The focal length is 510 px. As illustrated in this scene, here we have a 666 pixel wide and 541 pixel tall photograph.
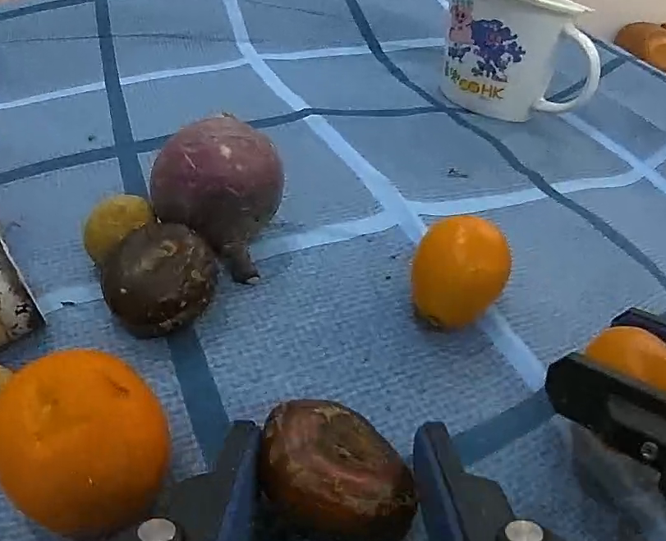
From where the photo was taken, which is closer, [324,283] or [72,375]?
[72,375]

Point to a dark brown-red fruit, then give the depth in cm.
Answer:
(336,479), 9.8 cm

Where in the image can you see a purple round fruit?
(216,179)

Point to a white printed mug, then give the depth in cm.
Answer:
[500,43], 29.3 cm

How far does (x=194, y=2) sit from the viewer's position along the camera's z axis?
358 mm

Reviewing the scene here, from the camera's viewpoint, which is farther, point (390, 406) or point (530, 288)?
point (530, 288)

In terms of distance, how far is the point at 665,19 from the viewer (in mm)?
2096

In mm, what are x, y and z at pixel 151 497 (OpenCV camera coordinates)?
(-43, 53, 106)

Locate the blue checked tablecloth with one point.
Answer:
(329, 112)

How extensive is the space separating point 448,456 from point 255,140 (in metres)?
0.123

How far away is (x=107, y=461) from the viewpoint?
0.097m

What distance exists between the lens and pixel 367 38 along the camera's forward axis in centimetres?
38.9

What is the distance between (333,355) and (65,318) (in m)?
0.094

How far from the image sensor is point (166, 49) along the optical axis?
339 millimetres

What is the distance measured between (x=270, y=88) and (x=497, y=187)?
160 mm

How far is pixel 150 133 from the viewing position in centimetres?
25.9

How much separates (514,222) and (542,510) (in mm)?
142

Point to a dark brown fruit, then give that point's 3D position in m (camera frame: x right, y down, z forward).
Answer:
(158,279), at (-0.053, 0.002, 0.148)

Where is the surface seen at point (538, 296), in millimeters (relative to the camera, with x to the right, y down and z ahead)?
(81, 10, 189)

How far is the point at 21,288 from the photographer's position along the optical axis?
0.444 feet

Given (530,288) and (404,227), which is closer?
(530,288)

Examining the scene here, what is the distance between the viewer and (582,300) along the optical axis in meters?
0.190
